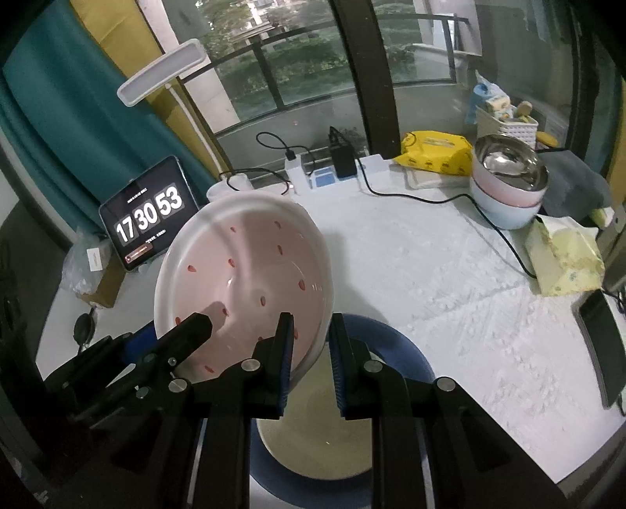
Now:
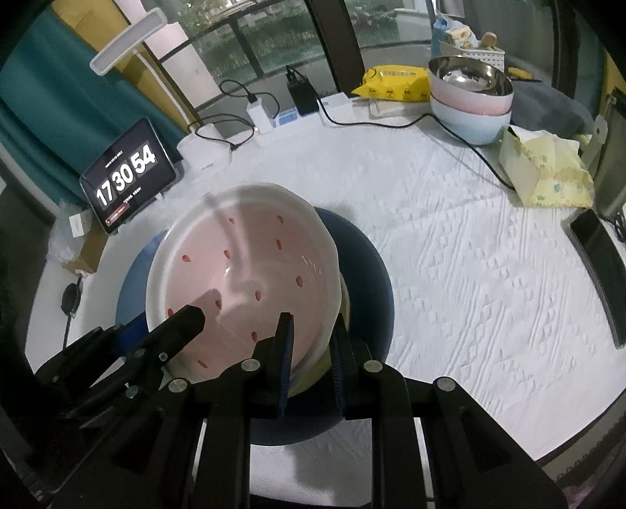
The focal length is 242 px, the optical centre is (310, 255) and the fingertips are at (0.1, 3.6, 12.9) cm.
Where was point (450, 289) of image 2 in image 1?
[473, 375]
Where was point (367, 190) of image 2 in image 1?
[406, 275]
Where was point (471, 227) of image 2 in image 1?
[496, 317]
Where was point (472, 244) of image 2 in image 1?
[495, 334]
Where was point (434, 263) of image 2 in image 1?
[463, 352]
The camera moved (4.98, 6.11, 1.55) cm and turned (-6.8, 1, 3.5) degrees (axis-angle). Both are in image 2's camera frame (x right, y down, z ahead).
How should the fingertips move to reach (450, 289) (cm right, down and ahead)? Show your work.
Same point in image 1: (473, 375)
Lens distortion: too large to triangulate
Depth ≈ 18.4 cm
Right of the camera ≈ 12.3 cm
Down from the camera ≈ 3.0 cm
From the fingertips = (right, down, depth) - fingertips = (12.3, 3.0, 18.4) - (0.1, 3.6, 12.9) = (12.2, -0.6, 5.5) cm
Would closing now pinch that exact spot? no
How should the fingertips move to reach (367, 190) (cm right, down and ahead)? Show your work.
Same point in image 1: (406, 275)
Lens distortion: too large to triangulate
Depth ≈ 27.2 cm
Right of the camera ≈ 6.7 cm
Down from the camera ≈ -7.7 cm
From the fingertips = (right, down, depth) - fingertips = (6.7, -7.7, 27.2) - (0.1, 3.6, 12.9) = (6.6, -11.3, 14.3) cm
Would closing now pinch that exact spot? no
